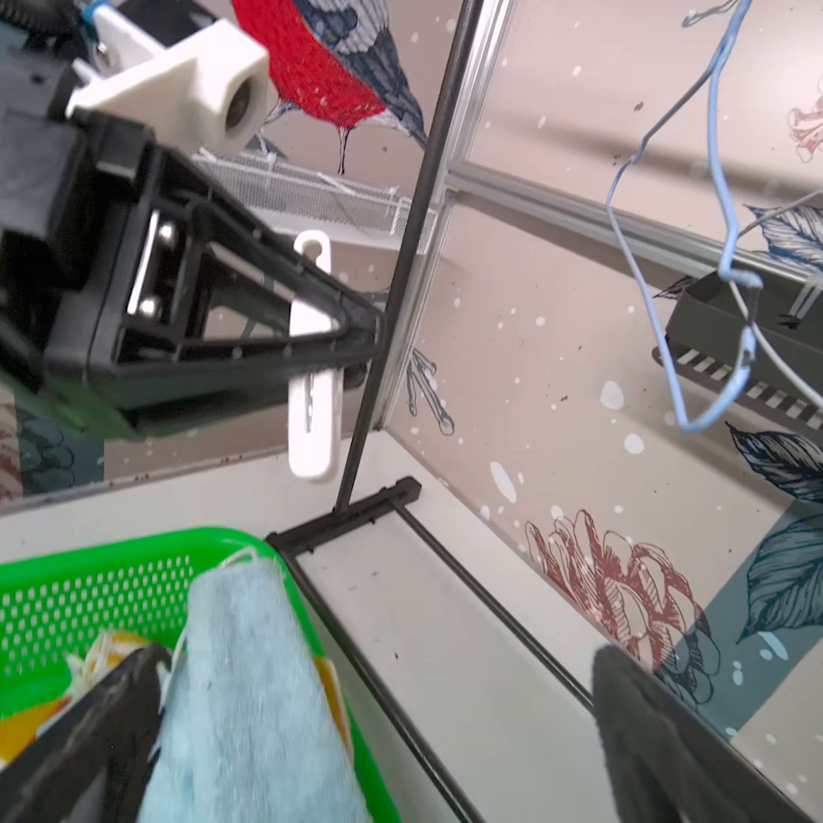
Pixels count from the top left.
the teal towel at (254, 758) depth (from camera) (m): 0.222
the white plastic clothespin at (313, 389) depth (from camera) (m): 0.142
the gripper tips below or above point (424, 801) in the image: above
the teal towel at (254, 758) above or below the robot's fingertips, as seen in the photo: below
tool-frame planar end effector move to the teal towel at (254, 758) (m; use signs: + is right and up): -0.060, -0.153
